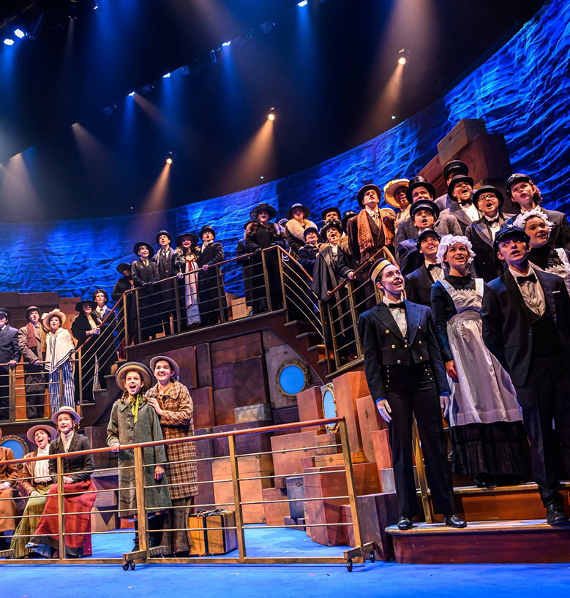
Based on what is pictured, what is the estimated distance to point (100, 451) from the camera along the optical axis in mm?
4477

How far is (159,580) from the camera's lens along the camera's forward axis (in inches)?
142

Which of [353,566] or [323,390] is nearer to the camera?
[353,566]

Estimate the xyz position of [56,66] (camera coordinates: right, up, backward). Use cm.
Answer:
(-310, 316, -795)

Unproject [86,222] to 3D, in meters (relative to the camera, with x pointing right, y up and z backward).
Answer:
(-4.48, 1.73, -13.23)

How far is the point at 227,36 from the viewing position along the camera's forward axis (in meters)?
8.93

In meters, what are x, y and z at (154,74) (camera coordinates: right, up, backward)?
(-1.95, 3.35, -8.71)

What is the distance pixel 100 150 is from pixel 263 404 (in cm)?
748

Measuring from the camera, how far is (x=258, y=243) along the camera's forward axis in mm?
8203

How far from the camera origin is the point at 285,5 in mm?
9531

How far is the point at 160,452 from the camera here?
14.9 feet

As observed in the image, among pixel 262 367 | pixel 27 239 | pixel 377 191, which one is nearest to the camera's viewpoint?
pixel 377 191

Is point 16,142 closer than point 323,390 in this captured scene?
No

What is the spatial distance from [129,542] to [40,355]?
12.6ft

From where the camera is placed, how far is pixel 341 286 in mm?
5898

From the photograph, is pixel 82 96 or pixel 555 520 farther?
pixel 82 96

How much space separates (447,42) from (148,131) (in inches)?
243

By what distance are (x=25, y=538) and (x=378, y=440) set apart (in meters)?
3.62

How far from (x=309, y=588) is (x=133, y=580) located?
52.5 inches

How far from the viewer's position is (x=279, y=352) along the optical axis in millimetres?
7723

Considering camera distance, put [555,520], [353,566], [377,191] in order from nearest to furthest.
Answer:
1. [555,520]
2. [353,566]
3. [377,191]

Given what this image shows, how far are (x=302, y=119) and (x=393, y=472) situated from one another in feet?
30.7

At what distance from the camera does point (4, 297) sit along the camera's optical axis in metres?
12.2
